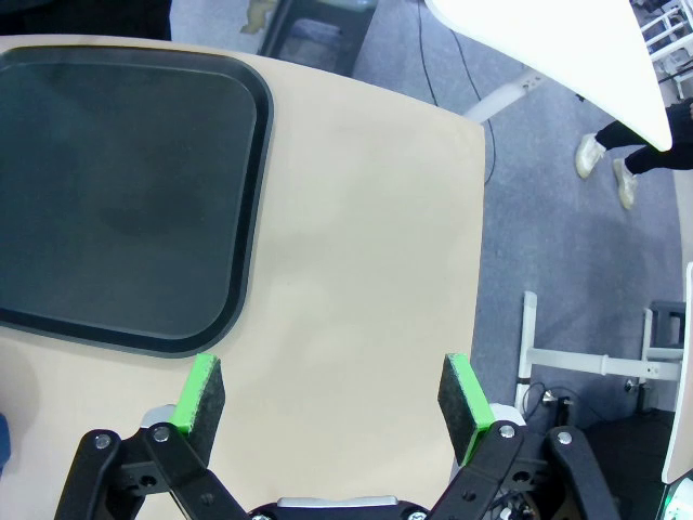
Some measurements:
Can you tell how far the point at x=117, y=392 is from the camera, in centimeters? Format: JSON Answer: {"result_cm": 27.5}
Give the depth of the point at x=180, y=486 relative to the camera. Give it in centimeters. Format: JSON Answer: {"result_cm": 7.7}
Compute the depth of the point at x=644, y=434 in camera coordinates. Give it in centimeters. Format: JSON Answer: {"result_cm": 121.2}
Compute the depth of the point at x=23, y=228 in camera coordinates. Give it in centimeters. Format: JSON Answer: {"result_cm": 25.5}
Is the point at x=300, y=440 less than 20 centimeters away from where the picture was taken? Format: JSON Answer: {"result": false}
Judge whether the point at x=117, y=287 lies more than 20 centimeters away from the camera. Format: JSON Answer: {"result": true}
